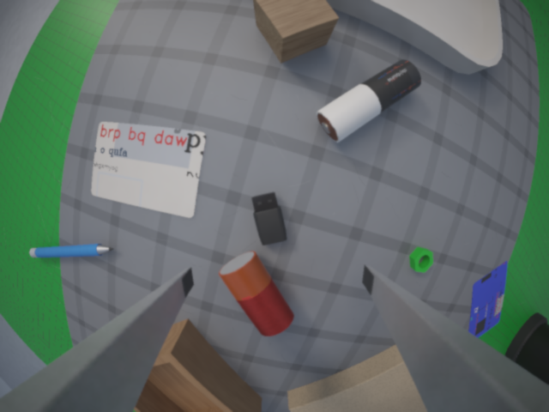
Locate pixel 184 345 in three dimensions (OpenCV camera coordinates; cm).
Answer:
(-6.1, 9.4, 13.8)

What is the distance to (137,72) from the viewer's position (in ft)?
0.431

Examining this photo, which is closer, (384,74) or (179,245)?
(384,74)

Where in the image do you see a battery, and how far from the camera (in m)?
(256, 293), 0.130 m

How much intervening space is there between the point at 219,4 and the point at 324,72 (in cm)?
8.9

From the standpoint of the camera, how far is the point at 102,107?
0.135m

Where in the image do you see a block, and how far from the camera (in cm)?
(294, 25), 9.8 cm

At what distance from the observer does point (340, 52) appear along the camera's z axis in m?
0.131

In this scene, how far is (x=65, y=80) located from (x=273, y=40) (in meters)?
0.174

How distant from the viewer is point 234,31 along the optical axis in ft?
0.420

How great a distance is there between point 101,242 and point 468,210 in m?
0.286

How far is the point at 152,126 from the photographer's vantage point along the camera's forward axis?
0.137m

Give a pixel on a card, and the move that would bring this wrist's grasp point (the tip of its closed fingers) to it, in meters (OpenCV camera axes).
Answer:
[148, 166], offset (-0.083, -0.065, 0.012)

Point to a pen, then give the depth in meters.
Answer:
[70,251], 0.144 meters

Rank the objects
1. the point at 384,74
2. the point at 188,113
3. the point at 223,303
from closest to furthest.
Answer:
1. the point at 384,74
2. the point at 188,113
3. the point at 223,303

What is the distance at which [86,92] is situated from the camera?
132mm

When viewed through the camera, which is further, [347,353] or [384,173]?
[347,353]

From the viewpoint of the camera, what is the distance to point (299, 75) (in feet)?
0.439

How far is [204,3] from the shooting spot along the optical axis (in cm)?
12.3

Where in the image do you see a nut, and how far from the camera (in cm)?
(425, 261), 15.2 cm

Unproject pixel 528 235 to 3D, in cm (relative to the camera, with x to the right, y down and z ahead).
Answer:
(27.2, 3.2, 15.6)

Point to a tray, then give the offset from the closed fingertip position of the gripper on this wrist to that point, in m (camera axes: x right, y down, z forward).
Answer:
(200, 372), offset (-0.053, 0.075, 0.004)

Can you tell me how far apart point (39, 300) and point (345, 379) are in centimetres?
32.3
